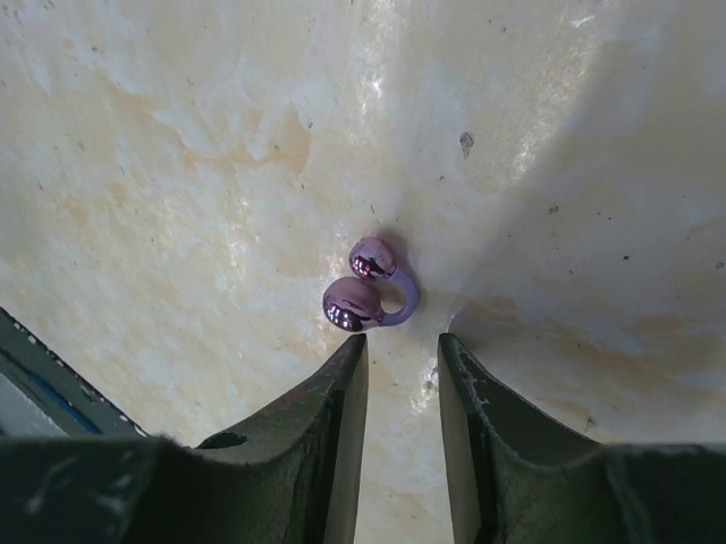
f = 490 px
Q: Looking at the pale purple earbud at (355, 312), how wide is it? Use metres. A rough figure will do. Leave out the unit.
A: 0.02
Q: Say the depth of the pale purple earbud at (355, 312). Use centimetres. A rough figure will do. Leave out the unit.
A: 14
